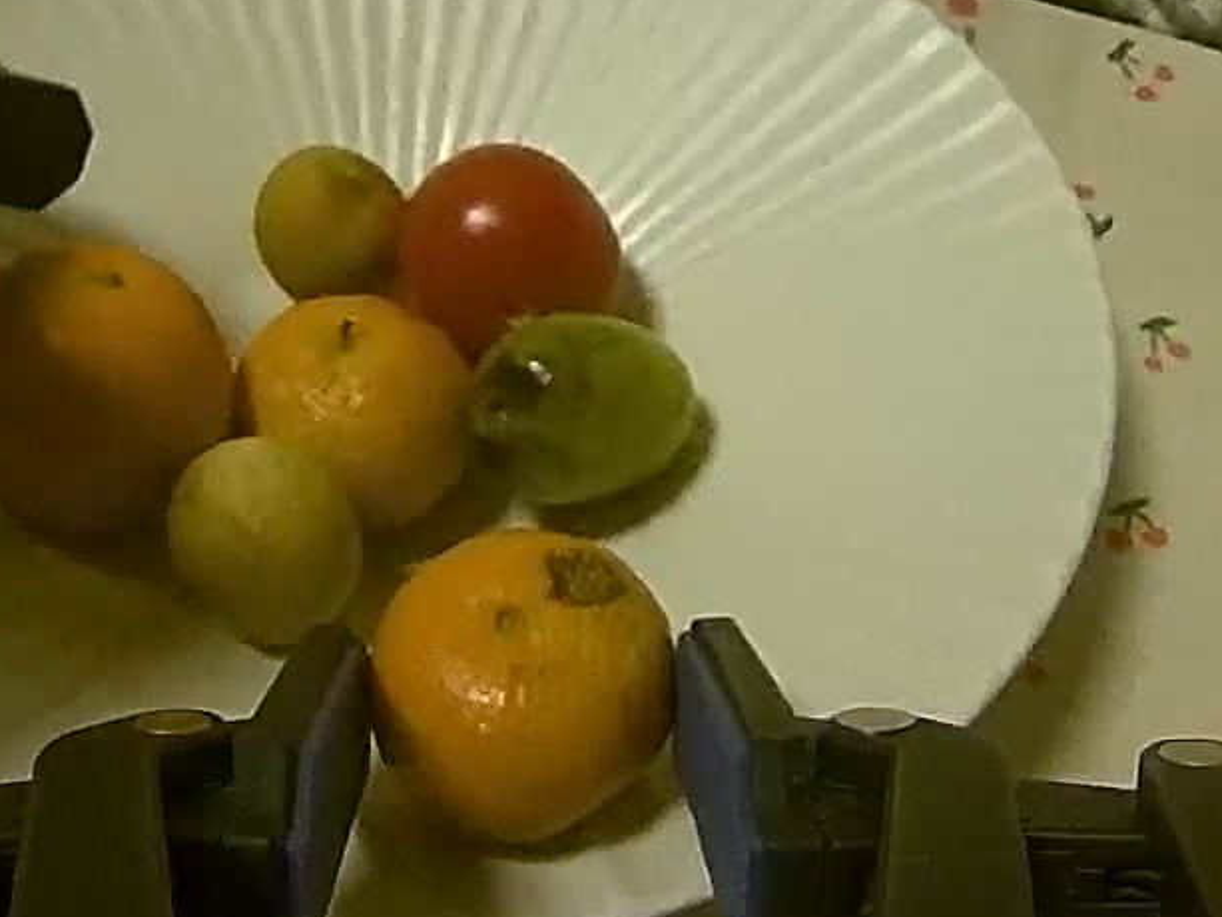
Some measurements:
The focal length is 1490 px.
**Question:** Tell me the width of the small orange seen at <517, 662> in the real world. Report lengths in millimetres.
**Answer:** 28 millimetres

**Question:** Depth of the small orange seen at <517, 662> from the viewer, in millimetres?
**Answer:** 128 millimetres

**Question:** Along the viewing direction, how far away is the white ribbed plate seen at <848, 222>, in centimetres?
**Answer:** 23.5 centimetres

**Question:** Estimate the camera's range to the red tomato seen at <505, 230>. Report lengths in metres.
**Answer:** 0.220 metres

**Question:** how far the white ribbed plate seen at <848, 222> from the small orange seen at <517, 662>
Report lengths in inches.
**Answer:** 5.0 inches

